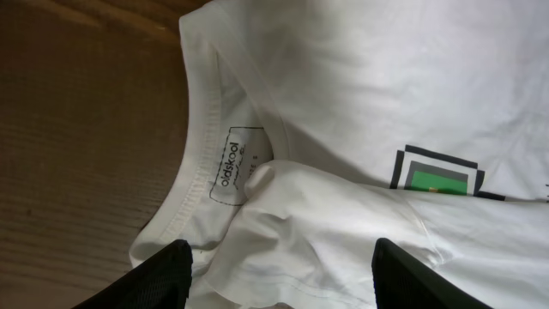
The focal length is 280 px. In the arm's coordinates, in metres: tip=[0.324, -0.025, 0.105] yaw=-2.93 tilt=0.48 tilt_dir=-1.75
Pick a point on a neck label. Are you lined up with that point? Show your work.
Neck label: pixel (229, 163)
Spot straight below the gripper: (247, 204)
Offset right in the image ≈ -0.011 m
Offset up in the image ≈ 0.026 m
Image right, in the arm's axes = (cos(yaw), sin(yaw)) = (cos(-2.93), sin(-2.93)) = (-0.978, -0.210)
Image up, in the arm's axes = (-sin(yaw), cos(yaw)) = (0.210, -0.978)
Move = offset right · image right + offset up · image up = -0.011 · (-0.978, -0.210) + 0.026 · (0.210, -0.978) = (0.016, -0.023) m
New position = tip + move = (0.324, -0.025) + (0.016, -0.023) = (0.340, -0.048) m
Length of the move = √(0.016² + (-0.023)²) = 0.028 m
Lined up (within 0.02 m)? 0.028 ≥ 0.02, so no
